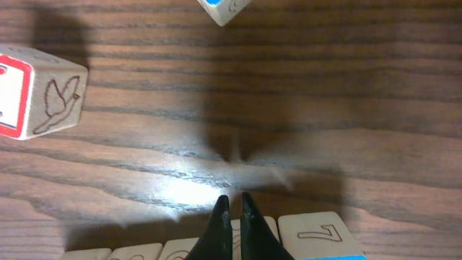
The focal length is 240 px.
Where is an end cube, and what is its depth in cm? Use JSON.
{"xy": [321, 232], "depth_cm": 10.3}
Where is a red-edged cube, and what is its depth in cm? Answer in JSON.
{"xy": [40, 91], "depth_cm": 8.7}
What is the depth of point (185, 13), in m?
0.10
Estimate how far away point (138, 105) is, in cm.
11.3
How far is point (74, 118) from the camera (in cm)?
11.2
